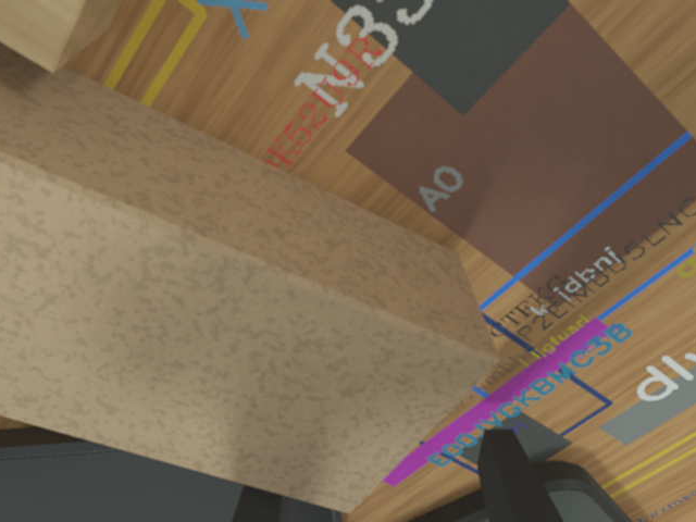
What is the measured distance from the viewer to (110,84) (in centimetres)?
8.5

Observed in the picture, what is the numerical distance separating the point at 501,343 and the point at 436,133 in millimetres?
52

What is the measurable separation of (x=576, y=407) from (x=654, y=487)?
0.04 metres

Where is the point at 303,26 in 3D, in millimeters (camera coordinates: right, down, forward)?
(-7, -35, 82)

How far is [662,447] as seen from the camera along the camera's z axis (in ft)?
0.48

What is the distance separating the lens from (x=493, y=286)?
0.11 metres

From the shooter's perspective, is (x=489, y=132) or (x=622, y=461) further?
(x=622, y=461)

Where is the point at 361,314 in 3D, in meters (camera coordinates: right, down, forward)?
(0.002, 0.007, 0.076)

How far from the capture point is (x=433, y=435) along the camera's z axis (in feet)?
0.45

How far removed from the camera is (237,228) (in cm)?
7.3

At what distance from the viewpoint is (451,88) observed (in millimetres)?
89

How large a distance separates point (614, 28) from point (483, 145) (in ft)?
0.08

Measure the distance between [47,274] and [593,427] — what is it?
0.13 meters

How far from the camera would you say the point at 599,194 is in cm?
10.2

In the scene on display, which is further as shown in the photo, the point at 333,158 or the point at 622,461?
the point at 622,461

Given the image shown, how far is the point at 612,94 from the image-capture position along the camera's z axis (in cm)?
9.2
